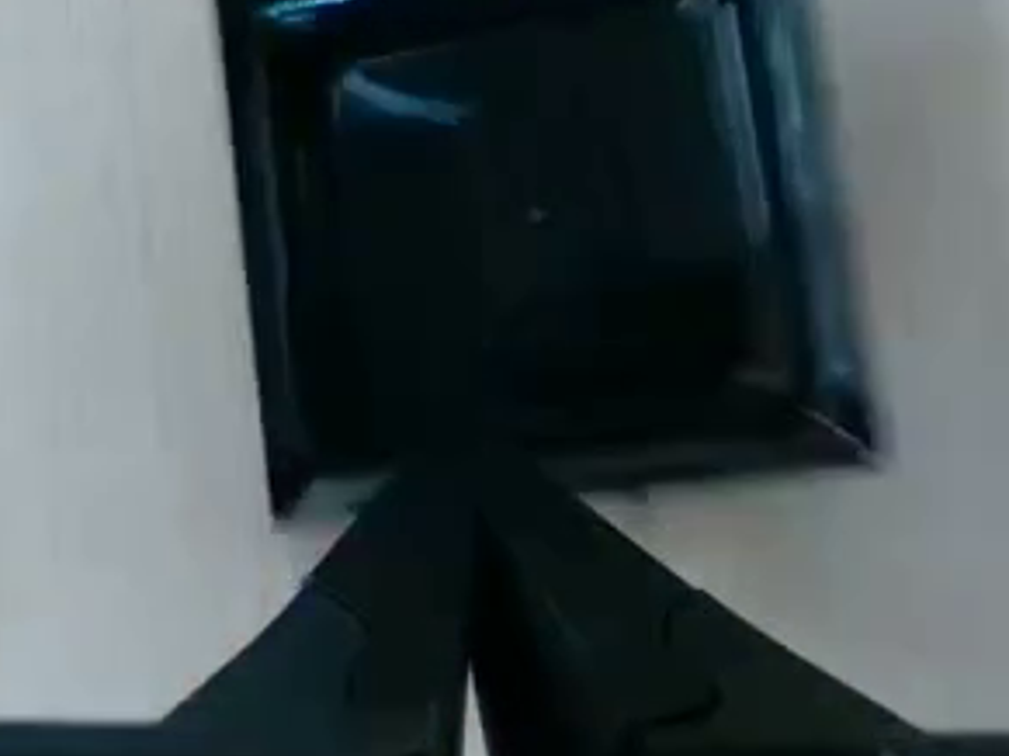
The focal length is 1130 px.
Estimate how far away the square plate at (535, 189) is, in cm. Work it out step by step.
True size ≈ 6.1 cm
Edge pixels: (244, 246), (834, 156)
Size in the image = sqrt((834 - 244)^2 + (246 - 156)^2) = 597 px
Distance = focal length * true size / size in the image = 1130 * 6.1 / 597 = 11.5 cm
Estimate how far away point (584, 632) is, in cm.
6.9
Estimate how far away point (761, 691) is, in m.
0.06
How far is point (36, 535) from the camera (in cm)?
13.1
